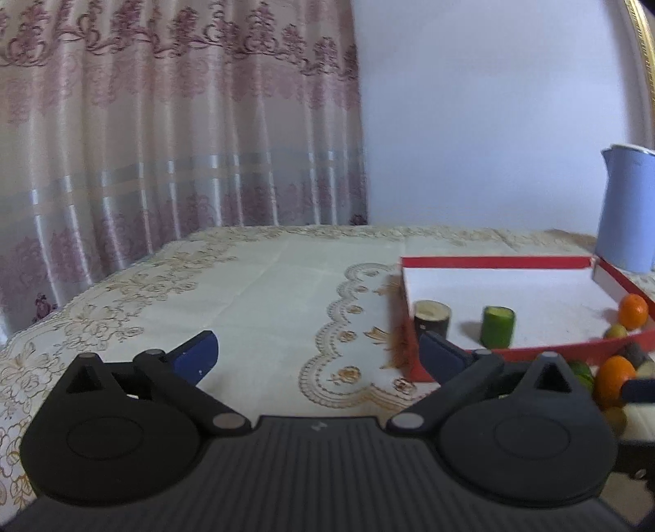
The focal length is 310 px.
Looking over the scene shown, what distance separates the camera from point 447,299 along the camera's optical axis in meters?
0.331

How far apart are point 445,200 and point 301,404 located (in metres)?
1.132

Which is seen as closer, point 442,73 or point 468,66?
point 468,66

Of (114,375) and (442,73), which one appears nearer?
(114,375)

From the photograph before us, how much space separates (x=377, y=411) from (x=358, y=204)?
1251 mm

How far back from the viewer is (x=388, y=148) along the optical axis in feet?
4.018

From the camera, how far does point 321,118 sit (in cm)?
113.5

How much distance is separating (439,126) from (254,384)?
116.5 centimetres

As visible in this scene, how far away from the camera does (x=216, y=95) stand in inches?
29.05

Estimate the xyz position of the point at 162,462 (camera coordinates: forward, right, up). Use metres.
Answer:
(0.043, -0.031, -0.037)

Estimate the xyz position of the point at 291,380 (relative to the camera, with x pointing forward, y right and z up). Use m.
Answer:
(0.230, -0.029, -0.091)

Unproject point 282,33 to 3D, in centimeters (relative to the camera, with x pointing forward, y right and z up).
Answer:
(83.3, -15.2, 80.9)

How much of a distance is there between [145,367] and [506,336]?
261mm

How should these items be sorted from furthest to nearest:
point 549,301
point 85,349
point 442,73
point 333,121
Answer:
point 333,121 → point 442,73 → point 549,301 → point 85,349

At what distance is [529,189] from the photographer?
93.5 centimetres

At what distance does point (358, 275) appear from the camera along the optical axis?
1.374 feet

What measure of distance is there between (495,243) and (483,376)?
523 mm

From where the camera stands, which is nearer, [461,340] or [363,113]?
[461,340]

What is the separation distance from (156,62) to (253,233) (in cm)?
60.8

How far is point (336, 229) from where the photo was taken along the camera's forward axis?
2.099 feet

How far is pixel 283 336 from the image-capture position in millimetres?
289

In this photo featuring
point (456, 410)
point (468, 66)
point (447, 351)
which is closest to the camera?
point (456, 410)

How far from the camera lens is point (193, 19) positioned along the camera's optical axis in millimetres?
611
